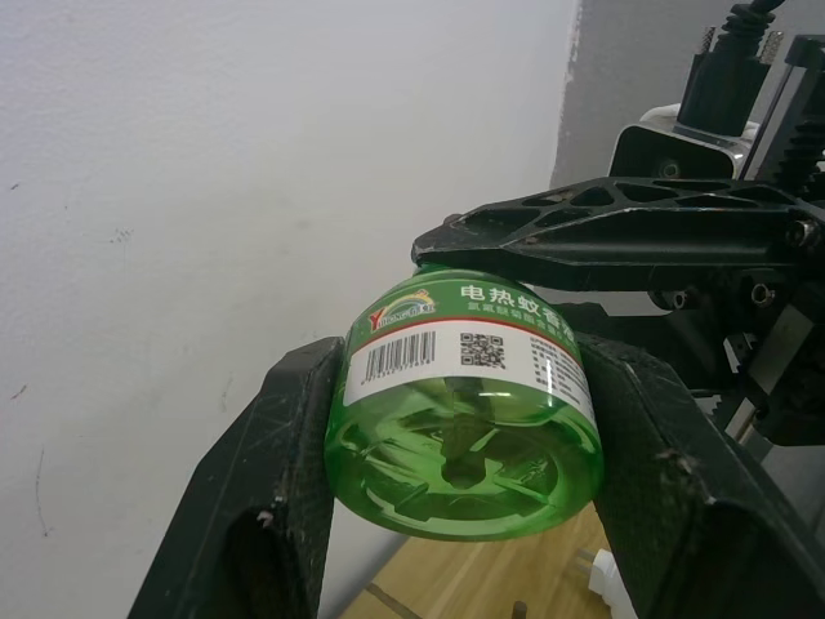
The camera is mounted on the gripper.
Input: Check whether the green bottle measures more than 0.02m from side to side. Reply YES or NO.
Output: YES
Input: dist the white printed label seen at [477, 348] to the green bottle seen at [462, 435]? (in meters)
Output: 0.012m
